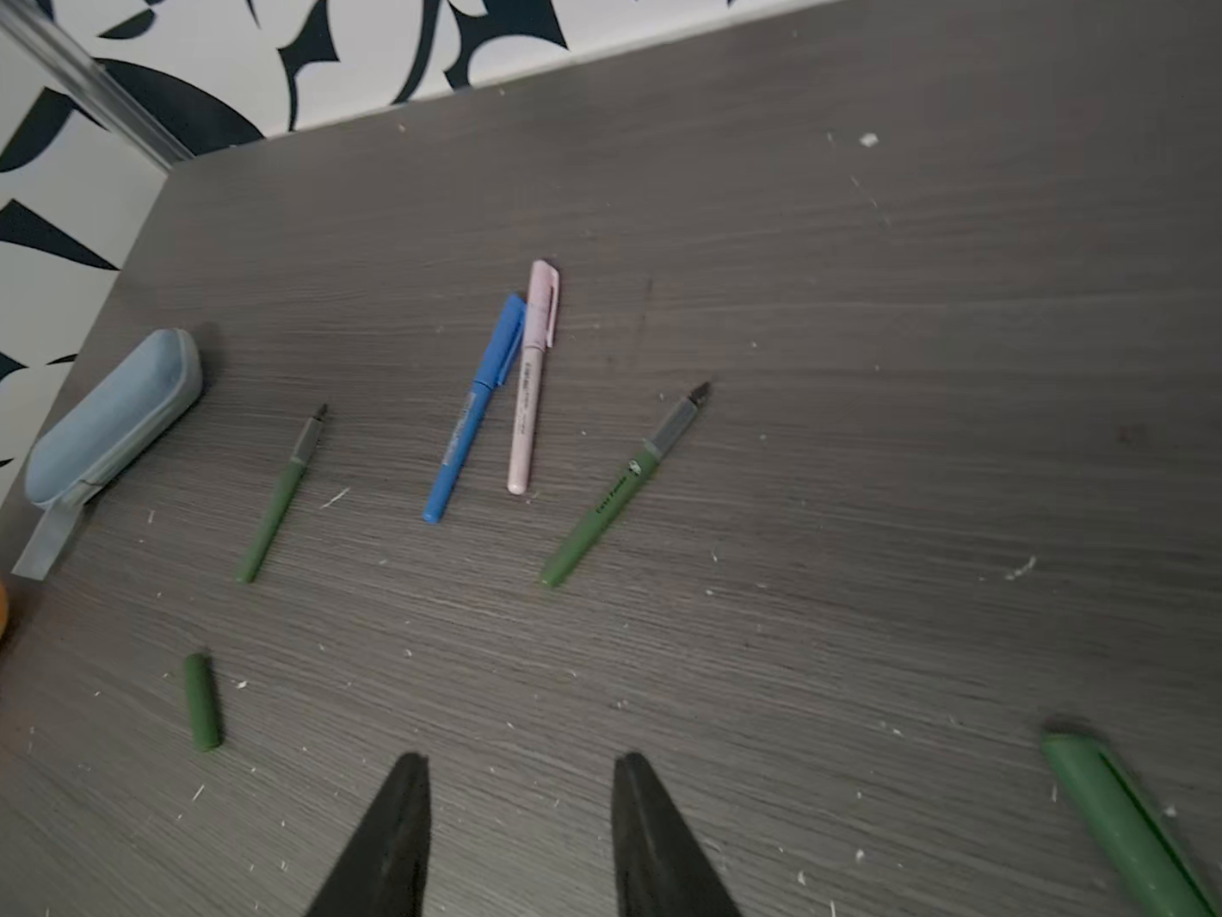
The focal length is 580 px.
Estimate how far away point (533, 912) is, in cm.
24.0
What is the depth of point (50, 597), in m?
0.484
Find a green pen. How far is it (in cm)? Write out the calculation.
Pixel: (660, 441)
Edges: (546, 585), (707, 382)
Span in pixels = √((707 - 546)² + (585 - 382)²) = 259 px
Actual span ≈ 12.3 cm
Distance from the camera = focal length · actual span / span in pixels = 580 · 12.3 / 259 = 27.5 cm
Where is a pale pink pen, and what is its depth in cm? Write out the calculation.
Pixel: (546, 280)
Edges: (521, 493), (546, 263)
Span in pixels = √((546 - 521)² + (493 - 263)²) = 231 px
Actual span ≈ 13.8 cm
Distance from the camera = focal length · actual span / span in pixels = 580 · 13.8 / 231 = 34.6 cm
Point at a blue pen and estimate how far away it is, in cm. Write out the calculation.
Pixel: (505, 337)
Edges: (431, 522), (522, 299)
Span in pixels = √((522 - 431)² + (522 - 299)²) = 241 px
Actual span ≈ 13.7 cm
Distance from the camera = focal length · actual span / span in pixels = 580 · 13.7 / 241 = 33.0 cm
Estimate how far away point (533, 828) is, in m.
0.251
